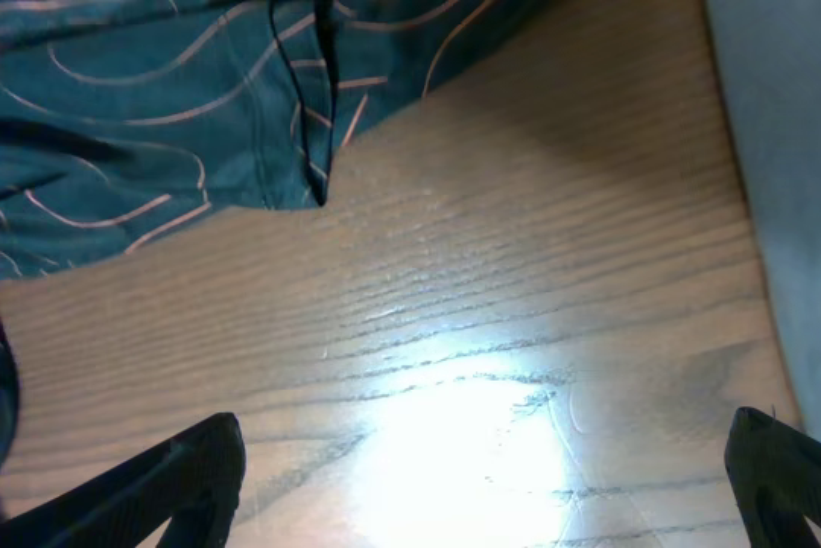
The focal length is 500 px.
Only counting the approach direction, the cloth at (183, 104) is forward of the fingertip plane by 13.2 cm.
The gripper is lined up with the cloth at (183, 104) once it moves 11.9 cm left and 5.1 cm up.
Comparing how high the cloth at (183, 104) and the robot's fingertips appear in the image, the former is higher.
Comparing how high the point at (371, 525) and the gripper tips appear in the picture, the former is lower.
